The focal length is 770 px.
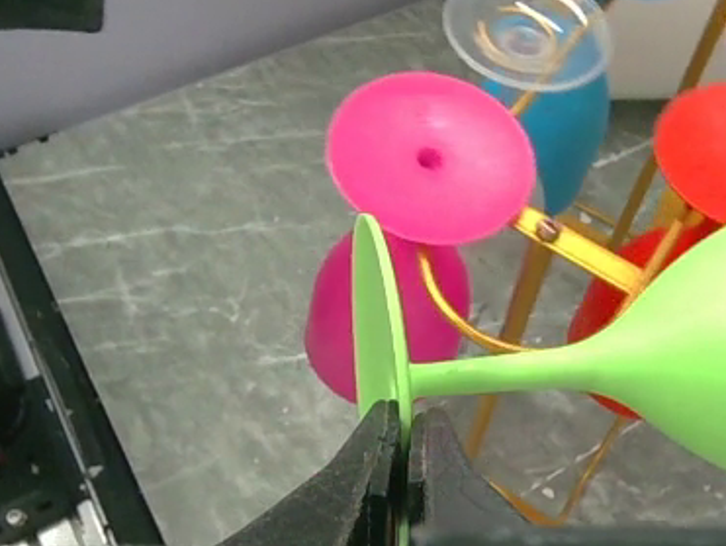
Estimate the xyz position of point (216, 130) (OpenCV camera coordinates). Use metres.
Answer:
(-0.137, -0.133, 0.753)

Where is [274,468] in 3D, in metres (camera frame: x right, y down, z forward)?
(-0.064, 0.144, 0.568)

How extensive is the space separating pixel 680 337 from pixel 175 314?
52.9 centimetres

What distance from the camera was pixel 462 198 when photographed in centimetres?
27.3

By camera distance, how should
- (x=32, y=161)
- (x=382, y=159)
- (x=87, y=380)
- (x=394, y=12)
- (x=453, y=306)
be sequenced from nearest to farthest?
(x=382, y=159)
(x=453, y=306)
(x=87, y=380)
(x=32, y=161)
(x=394, y=12)

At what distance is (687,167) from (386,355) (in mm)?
178

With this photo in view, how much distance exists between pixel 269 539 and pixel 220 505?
1.644 ft

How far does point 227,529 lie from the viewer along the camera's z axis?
545 mm

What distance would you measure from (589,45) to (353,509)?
0.867 ft

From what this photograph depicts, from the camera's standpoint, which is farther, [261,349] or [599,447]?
[261,349]

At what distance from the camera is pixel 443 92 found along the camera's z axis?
0.294 m

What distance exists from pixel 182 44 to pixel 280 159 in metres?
0.165

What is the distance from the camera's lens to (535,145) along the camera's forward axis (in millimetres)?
415

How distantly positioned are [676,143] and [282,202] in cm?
45.6

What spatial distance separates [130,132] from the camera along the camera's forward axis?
75.4cm

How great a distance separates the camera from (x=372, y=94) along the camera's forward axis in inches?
11.36

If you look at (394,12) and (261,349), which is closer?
(261,349)

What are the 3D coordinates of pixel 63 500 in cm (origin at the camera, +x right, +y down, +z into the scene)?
(-21.1, 16.1, 55.6)

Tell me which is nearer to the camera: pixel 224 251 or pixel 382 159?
pixel 382 159

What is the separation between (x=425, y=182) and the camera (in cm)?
27.6

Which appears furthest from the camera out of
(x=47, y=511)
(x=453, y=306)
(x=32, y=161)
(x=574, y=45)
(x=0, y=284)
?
(x=32, y=161)

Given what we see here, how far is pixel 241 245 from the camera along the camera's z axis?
679mm

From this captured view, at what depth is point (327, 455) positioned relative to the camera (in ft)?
1.876
